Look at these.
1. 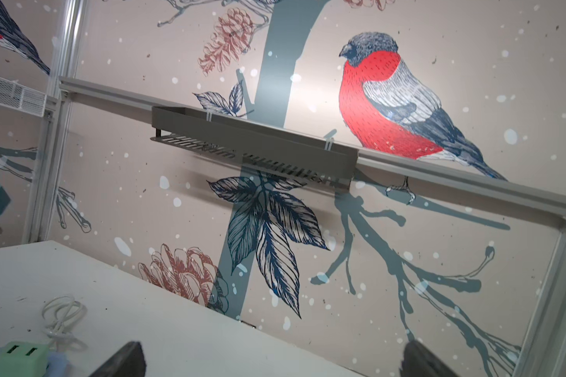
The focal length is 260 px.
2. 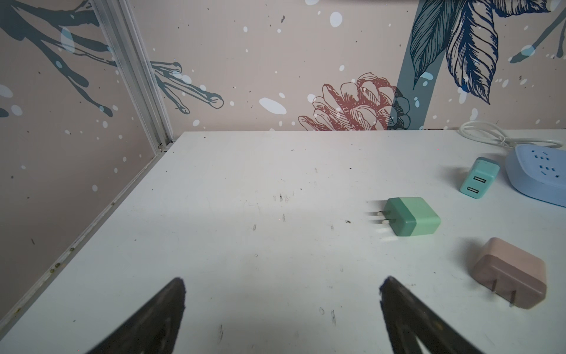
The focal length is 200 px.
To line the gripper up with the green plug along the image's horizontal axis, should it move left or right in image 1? left
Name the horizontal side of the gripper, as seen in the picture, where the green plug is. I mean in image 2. right
